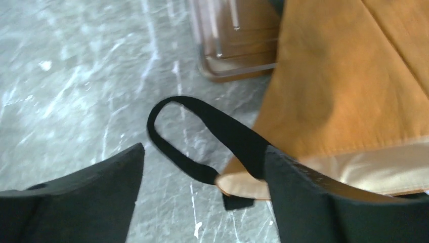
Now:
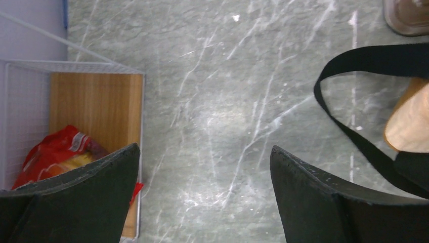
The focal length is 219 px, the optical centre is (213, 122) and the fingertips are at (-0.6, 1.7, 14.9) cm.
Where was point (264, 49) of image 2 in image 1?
[92, 102]
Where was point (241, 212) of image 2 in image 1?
out of view
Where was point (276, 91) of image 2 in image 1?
[114, 144]
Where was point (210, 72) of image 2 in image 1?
[23, 135]
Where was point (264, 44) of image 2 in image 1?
[90, 96]
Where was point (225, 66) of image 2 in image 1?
[44, 126]
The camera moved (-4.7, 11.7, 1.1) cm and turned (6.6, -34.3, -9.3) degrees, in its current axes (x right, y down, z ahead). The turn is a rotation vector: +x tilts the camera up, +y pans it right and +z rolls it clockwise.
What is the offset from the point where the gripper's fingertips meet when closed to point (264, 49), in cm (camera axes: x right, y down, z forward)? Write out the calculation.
Same point in image 1: (92, 102)
Lens distortion: small
Without the rotation = (92, 102) rotated by (-6.6, 34.3, 9.3) degrees = (236, 122)
Parallax in y = 122 - 49 = 73 px
Pixels from centre = 122 - 122 = 0 px
Depth = (focal length * move down - pixels from centre * move ahead) / parallax = (219 * 11.7 - 0 * 1.1) / 73 = (2562.3 - 0) / 73 = 2562.3 / 73 = 35.1 cm
Right of the camera = (x - centre x) * depth / focal length = (264 - 213) * 35.1 / 219 = 8.2 cm
Down from the camera = (y - centre y) * depth / focal length = (49 - 122) * 35.1 / 219 = -11.7 cm
From the fingertips = (right, down, depth) - fingertips = (8.2, -11.7, 35.1) - (-0.6, 1.7, 14.9) = (8.8, -13.4, 20.2) cm
If I closed now, would that point be between the fingertips? no
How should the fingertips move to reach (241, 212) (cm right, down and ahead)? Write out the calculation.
Same point in image 1: out of view, so can't triangulate
Depth by eye ≈ 36.2 cm
Right of the camera = (x - centre x) * depth / focal length = (241 - 213) * 36.2 / 219 = 4.6 cm
Down from the camera = (y - centre y) * depth / focal length = (212 - 122) * 36.2 / 219 = 14.9 cm
From the fingertips = (right, down, depth) - fingertips = (4.6, 14.9, 36.2) - (-0.6, 1.7, 14.9) = (5.2, 13.2, 21.3) cm
If I closed now, would that point be between the fingertips? no
